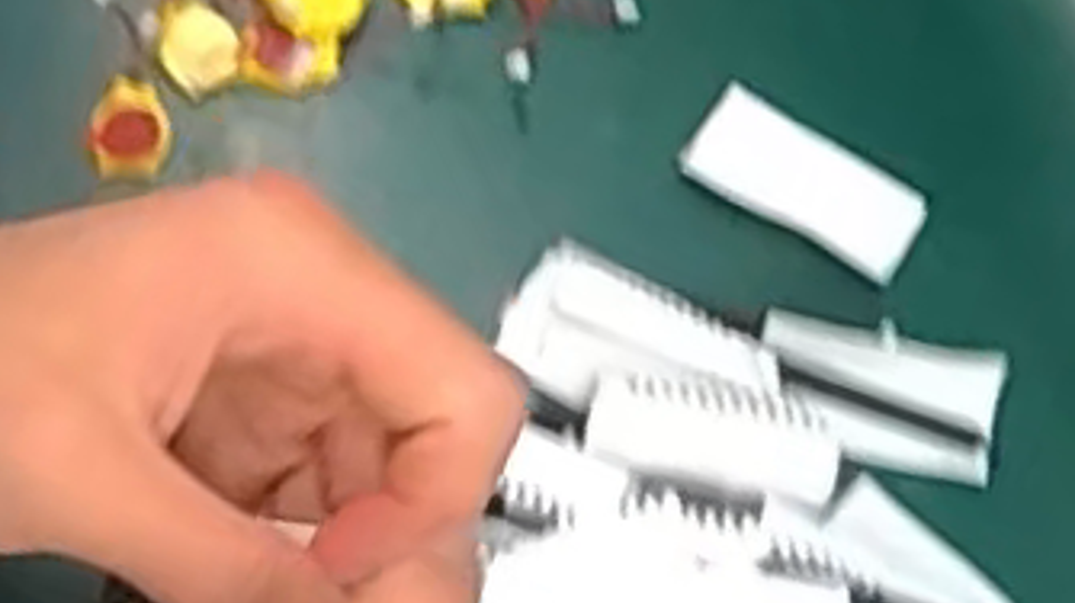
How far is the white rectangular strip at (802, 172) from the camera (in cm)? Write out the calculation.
Opposite edges: (700, 122), (913, 248)
Actual size: about 6.2 cm
Apparent size = sqrt((913 - 700)^2 + (248 - 122)^2) = 247 px
Focal length: about 1810 px
Distance from the camera = focal length * actual size / apparent size = 1810 * 6.2 / 247 = 45.4 cm
